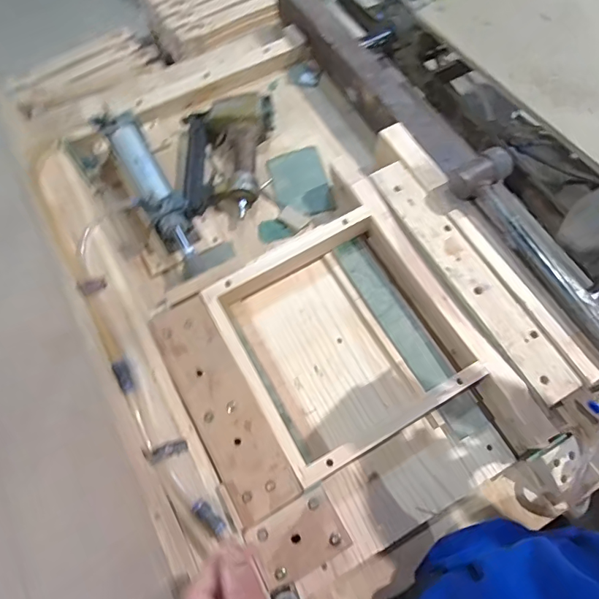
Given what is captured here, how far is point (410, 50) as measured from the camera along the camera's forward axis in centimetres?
84.8

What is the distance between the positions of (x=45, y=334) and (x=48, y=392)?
0.069 m

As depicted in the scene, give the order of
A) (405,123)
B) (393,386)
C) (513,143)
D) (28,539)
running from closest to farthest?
(28,539)
(393,386)
(405,123)
(513,143)

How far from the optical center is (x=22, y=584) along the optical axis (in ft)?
1.336

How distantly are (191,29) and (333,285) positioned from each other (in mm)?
1271

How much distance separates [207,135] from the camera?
2.590 ft

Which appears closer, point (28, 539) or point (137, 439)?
point (28, 539)

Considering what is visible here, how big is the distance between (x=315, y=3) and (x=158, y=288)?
585mm

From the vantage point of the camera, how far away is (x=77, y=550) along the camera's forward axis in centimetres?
41.7

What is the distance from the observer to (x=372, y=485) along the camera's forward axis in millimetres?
569

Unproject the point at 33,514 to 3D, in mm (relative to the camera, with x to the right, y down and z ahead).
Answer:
(-252, 204, 424)

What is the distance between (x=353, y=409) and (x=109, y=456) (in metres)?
0.306

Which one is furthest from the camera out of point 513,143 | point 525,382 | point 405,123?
point 513,143

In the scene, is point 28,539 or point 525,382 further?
point 525,382

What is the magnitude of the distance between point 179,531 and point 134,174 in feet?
1.677

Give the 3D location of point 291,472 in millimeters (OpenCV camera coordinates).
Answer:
(-10, 202, 520)

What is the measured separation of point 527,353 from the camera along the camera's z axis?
1.864 ft

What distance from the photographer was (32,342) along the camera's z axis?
49.0 centimetres

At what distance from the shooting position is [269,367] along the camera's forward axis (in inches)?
24.40

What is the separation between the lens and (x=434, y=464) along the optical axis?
1.893 feet

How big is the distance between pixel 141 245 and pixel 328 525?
1.643ft

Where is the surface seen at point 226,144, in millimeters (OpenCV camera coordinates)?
(-127, -270, 778)

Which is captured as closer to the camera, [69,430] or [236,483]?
[69,430]
